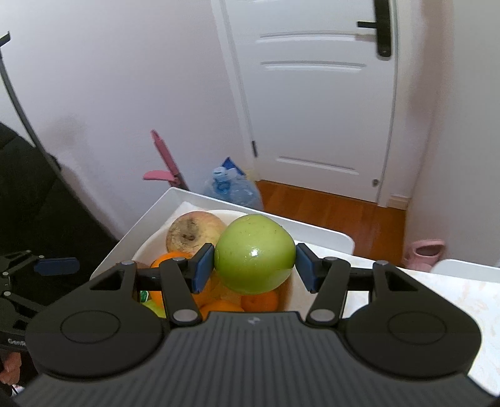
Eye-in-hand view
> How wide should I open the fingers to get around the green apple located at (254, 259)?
about 4.5 cm
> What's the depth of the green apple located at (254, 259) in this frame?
about 11.7 cm
